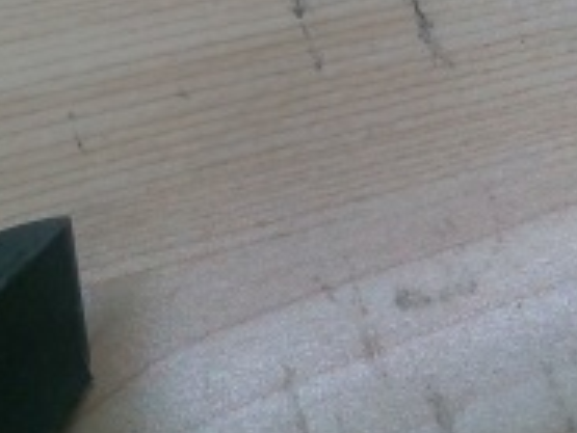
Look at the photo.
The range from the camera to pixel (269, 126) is 11.5cm.
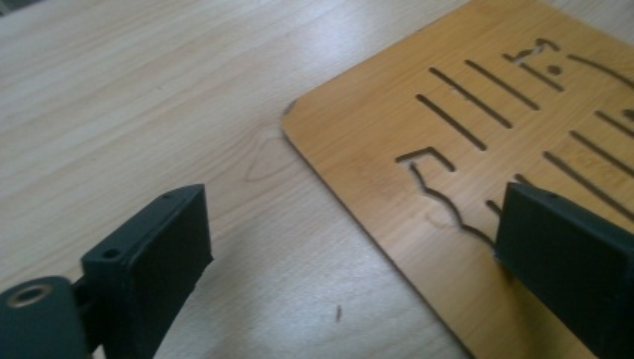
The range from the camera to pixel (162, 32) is 17.0cm.
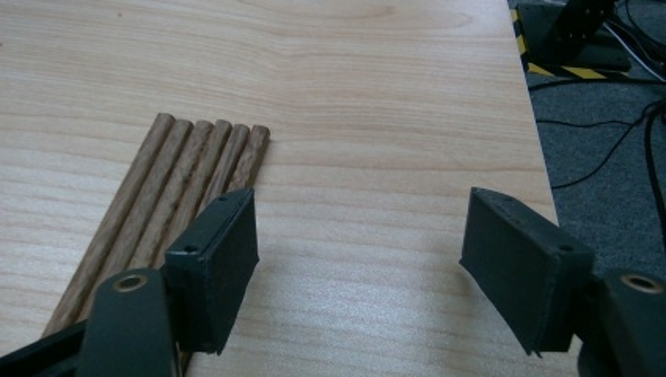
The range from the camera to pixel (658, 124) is 94.7cm.
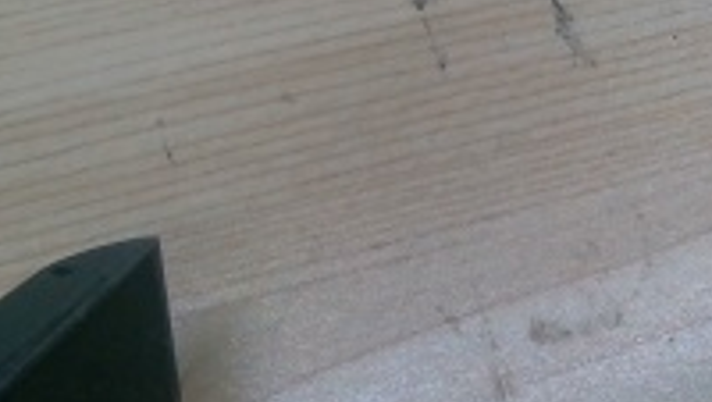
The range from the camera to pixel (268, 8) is 12.9cm.
